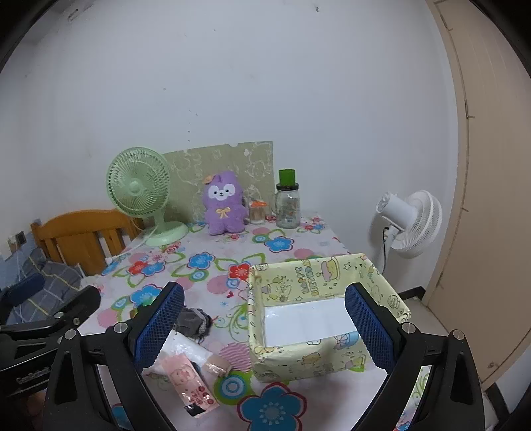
Prompt: Which side edge, left or right, could the green desk fan at (x=139, y=172) reach with the shorter sideways trip?
A) left
B) right
Response: A)

Prompt: If a tape measure were stretched from the white floor fan at (x=415, y=219) to the green desk fan at (x=139, y=172), which way would it unroll in the image, right or left?
A) right
B) left
Response: B)

Prompt: If the purple plush toy rolls and bumps the white floor fan at (x=415, y=219), does the white floor fan at (x=415, y=219) get pushed left or right as the camera sees it?
A) left
B) right
Response: B)

